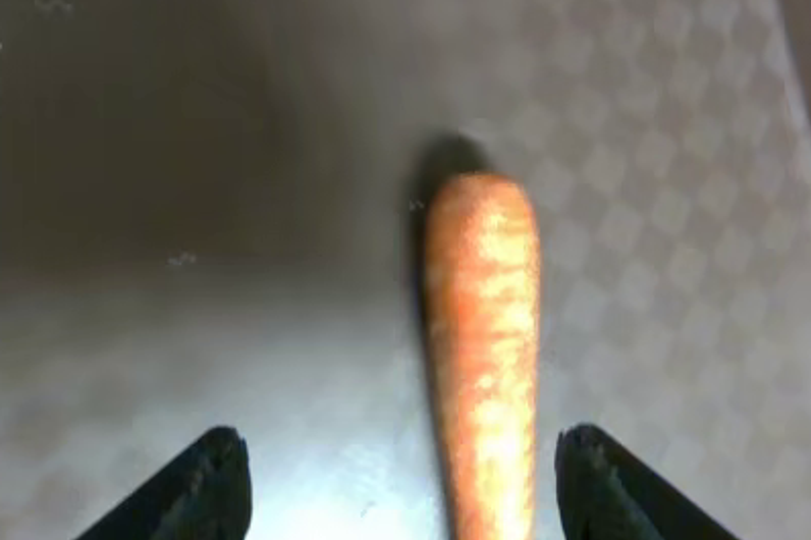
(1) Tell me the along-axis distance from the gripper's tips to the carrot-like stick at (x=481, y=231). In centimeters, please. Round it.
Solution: around 7 cm
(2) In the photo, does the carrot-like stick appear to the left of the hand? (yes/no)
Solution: no
